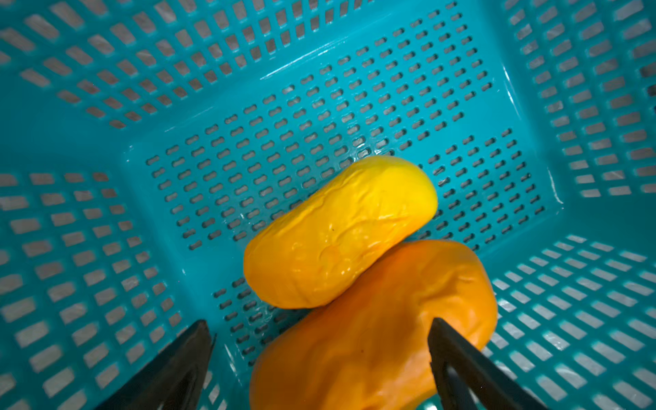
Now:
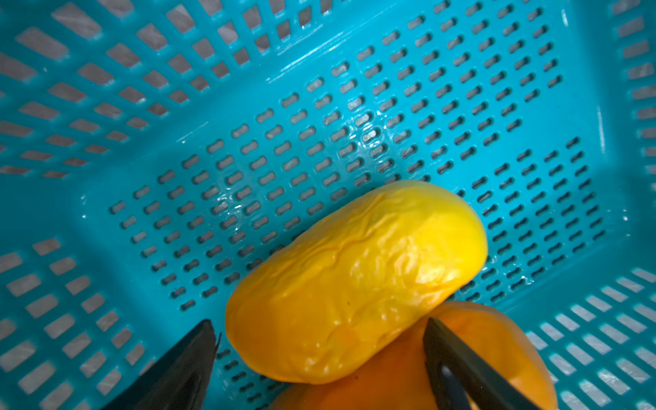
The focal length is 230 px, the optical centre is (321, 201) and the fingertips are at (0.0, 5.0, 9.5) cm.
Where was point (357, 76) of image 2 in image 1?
[337, 75]
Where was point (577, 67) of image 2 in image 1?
[502, 78]
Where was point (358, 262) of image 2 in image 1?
[338, 200]
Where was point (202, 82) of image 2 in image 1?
[213, 75]
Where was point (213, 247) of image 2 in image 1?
[227, 209]
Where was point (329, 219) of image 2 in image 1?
[318, 189]
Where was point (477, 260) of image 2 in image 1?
[428, 206]
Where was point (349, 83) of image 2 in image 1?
[332, 80]
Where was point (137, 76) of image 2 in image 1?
[170, 63]
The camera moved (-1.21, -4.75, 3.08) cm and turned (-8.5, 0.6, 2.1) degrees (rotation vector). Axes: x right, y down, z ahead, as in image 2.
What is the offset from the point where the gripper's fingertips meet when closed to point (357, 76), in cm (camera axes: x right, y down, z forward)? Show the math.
Match in image 1: (337, 75)
Lens distortion: small, but non-square pixels can throw off triangulation
Estimated depth ≈ 12.0 cm
Right of the camera ≈ 1.9 cm
Down from the camera ≈ -6.1 cm
Offset = (right, down, depth) - fingertips = (1.9, -6.1, 12.0) - (0.0, 5.0, 9.5) = (1.9, -11.1, 2.5) cm
Would closing now pinch that exact spot? no
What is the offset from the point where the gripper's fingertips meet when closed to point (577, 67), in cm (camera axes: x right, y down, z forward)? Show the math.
Match in image 1: (502, 78)
Lens distortion: small
Without the rotation = (502, 78) rotated by (8.5, -0.6, -2.1) degrees = (510, 24)
Shift in x = 510 - 577 = -67 px
Pixels from centre = 510 - 321 = 189 px
Depth = (focal length * move right - pixels from centre * move ahead) / shift = (230 * (-1.21) - 189 * 3.08) / (-67) = (-278.3 - 582.12) / (-67) = -860.42 / (-67) = 12.8 cm
Right of the camera ≈ 14.3 cm
Down from the camera ≈ -7.0 cm
Offset = (right, down, depth) - fingertips = (14.3, -7.0, 12.8) - (0.0, 5.0, 9.5) = (14.3, -12.0, 3.3) cm
Would closing now pinch that exact spot? no
